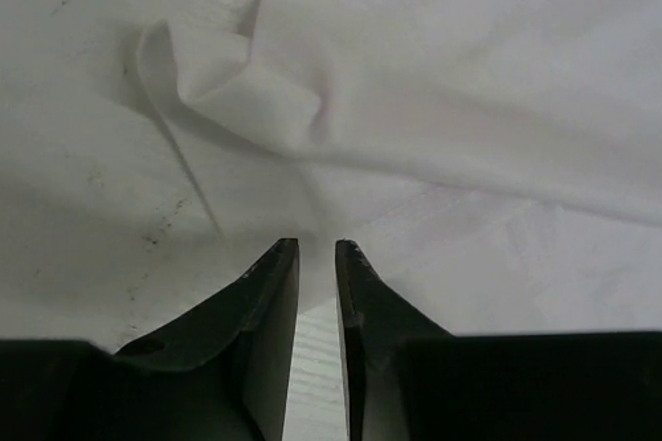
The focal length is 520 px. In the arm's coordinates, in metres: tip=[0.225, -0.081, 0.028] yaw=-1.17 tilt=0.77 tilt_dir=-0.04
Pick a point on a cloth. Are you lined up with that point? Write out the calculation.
Cloth: pixel (523, 44)
Where the gripper would land if lowered vertically: (292, 234)
Offset right in the picture ≈ 0.086 m
Offset up in the picture ≈ 0.061 m
Picture right, in the arm's axes = (cos(yaw), sin(yaw)) = (cos(-1.17), sin(-1.17)) = (0.390, -0.921)
Picture up, in the arm's axes = (-sin(yaw), cos(yaw)) = (0.921, 0.390)
Move = offset right × picture right + offset up × picture up = 0.086 × (0.390, -0.921) + 0.061 × (0.921, 0.390) = (0.090, -0.055) m
Target = tip + move = (0.225, -0.081) + (0.090, -0.055) = (0.315, -0.136) m
Length of the move = √(0.090² + (-0.055)²) = 0.105 m
Lined up (within 0.02 m)? 0.105 ≥ 0.02, so no
